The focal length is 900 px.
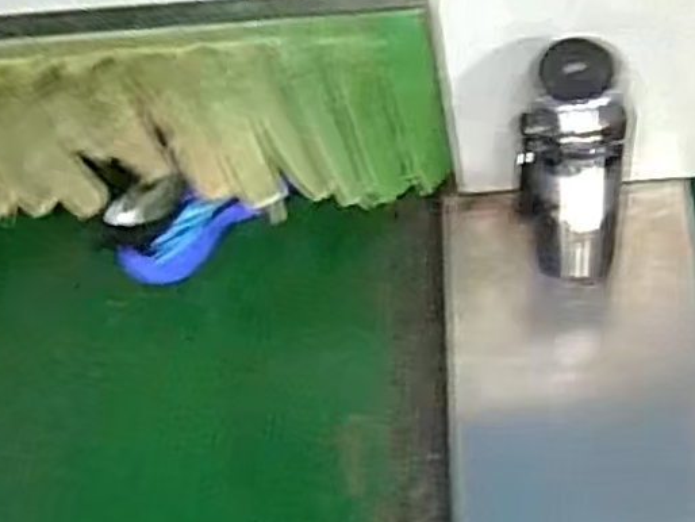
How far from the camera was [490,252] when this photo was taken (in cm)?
84.6

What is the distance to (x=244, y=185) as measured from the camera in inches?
35.17

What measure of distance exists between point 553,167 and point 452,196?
0.207 m

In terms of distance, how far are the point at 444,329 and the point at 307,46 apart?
0.271 m

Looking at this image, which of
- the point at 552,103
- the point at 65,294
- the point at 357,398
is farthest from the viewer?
the point at 65,294

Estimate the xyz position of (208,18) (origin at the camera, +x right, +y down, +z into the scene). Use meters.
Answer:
(-0.102, -0.187, 0.751)

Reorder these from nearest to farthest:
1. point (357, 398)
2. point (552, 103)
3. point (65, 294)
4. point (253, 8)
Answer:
point (552, 103)
point (253, 8)
point (357, 398)
point (65, 294)

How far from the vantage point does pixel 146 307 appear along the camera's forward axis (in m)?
0.952

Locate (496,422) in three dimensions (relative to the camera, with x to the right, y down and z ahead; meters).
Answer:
(0.129, 0.140, 0.763)

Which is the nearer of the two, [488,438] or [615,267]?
[488,438]

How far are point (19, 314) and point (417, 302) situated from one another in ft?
1.318

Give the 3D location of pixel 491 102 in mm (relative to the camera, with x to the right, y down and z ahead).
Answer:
(126, -137, 782)

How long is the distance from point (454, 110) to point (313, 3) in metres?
0.151

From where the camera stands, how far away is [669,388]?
0.752m

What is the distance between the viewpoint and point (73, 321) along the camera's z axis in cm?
96.2

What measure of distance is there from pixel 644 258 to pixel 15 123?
579 mm

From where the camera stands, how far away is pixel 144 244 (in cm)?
91.9

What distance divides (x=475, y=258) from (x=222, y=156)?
0.819ft

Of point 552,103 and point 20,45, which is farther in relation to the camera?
point 20,45

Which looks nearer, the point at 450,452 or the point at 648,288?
the point at 450,452

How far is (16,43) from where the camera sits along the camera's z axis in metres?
0.788

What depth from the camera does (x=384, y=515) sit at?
2.552 ft

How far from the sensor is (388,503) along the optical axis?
30.78 inches
